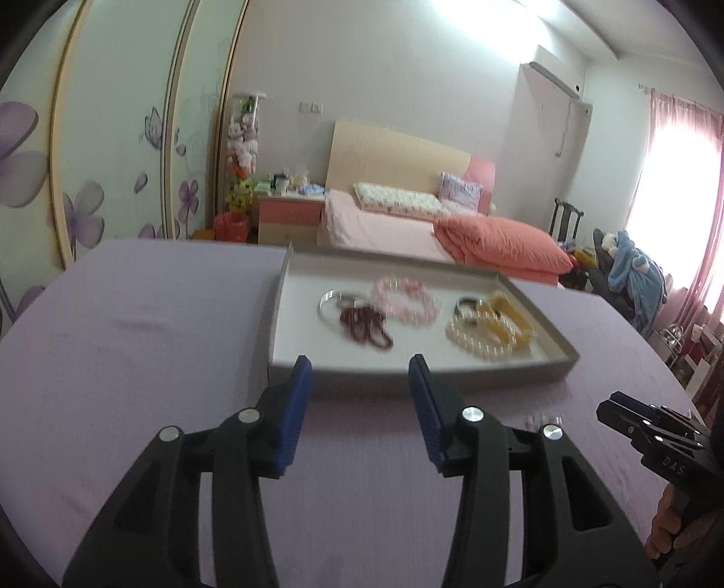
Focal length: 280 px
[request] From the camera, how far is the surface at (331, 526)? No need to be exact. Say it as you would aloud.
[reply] Twelve centimetres
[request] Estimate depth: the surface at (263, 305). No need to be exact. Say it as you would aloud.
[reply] Twenty-eight centimetres
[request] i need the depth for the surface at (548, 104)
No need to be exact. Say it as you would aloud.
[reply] One hundred eighty-six centimetres
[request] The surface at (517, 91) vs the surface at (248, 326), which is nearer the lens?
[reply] The surface at (248, 326)
